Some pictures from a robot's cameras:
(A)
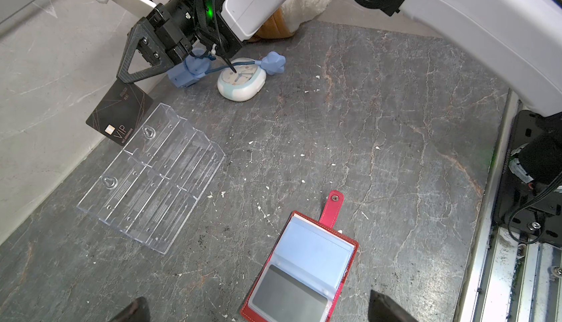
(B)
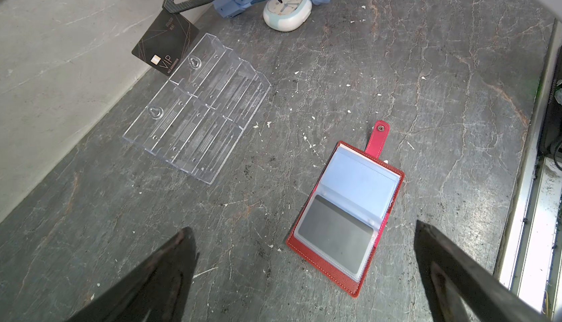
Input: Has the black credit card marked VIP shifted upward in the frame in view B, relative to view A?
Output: yes
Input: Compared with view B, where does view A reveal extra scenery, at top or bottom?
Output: top
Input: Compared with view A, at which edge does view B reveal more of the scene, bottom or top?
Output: bottom
